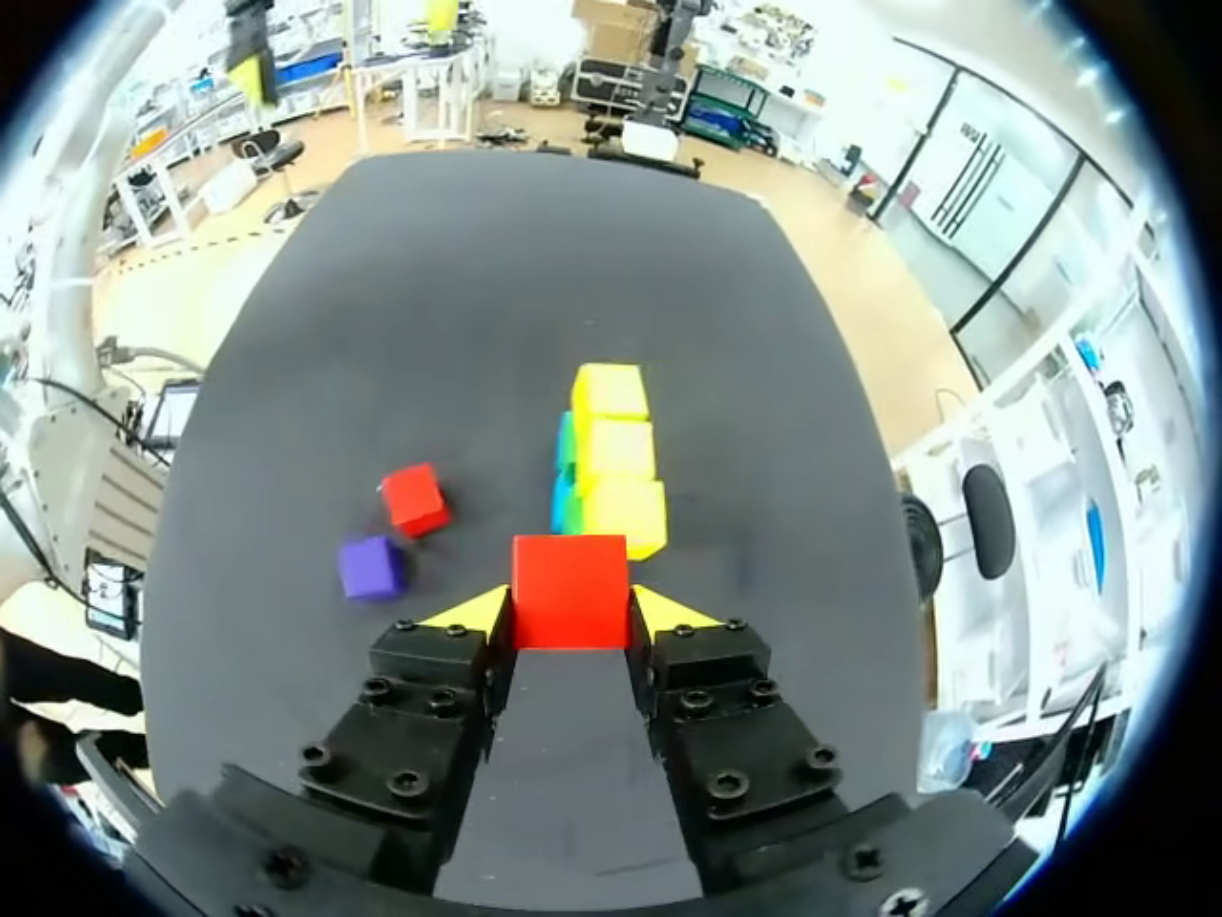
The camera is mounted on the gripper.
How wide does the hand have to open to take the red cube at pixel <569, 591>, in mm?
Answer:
31 mm
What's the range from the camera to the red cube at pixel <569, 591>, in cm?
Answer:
10.0 cm
